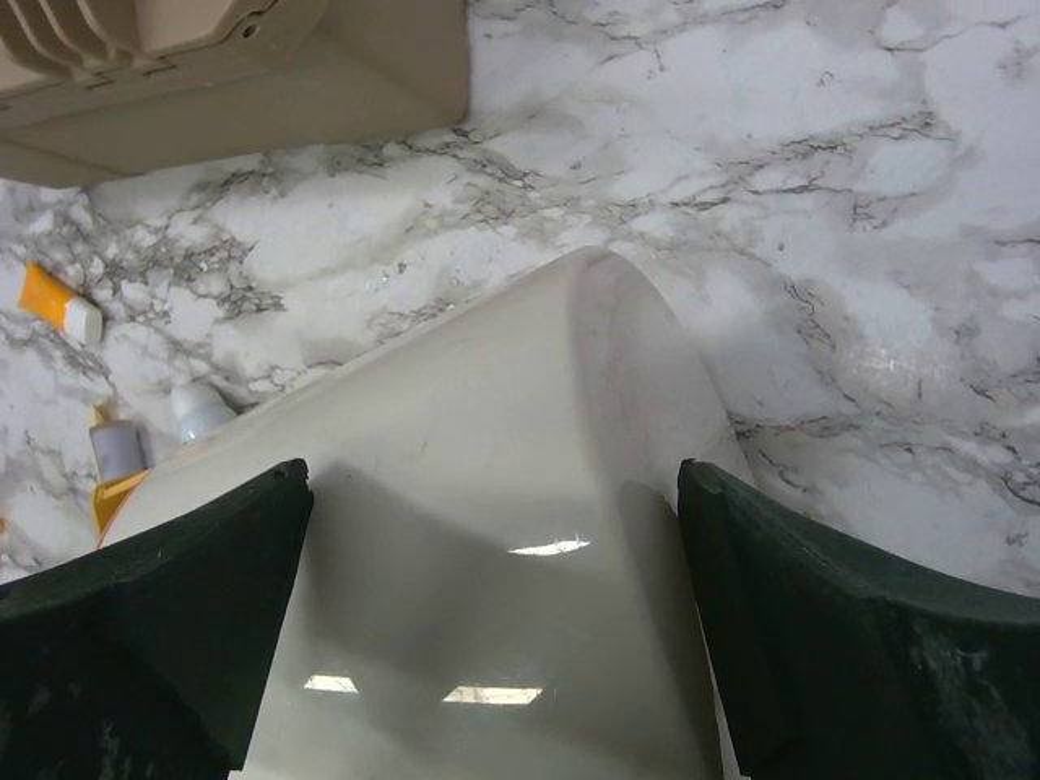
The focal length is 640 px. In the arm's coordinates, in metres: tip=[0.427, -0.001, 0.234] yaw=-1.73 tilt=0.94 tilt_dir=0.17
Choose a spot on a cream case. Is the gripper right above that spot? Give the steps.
Cream case: pixel (520, 537)
Spot straight below the gripper: (500, 478)
Gap right in the image ~ 0.012 m
Gap up in the image ~ -0.009 m
Image right, in the arm's axes = (cos(yaw), sin(yaw)) = (cos(-1.73), sin(-1.73)) = (-0.159, -0.987)
Image up, in the arm's axes = (-sin(yaw), cos(yaw)) = (0.987, -0.159)
Move = gap right * image right + gap up * image up = 0.012 * (-0.159, -0.987) + (-0.009) * (0.987, -0.159) = (-0.011, -0.010) m
Target = tip + move = (0.427, -0.001) + (-0.011, -0.010) = (0.416, -0.011) m
Distance to move = sqrt((-0.011)**2 + (-0.010)**2) = 0.015 m
Lined up (within 0.02 m)? 0.015 < 0.02, so yes
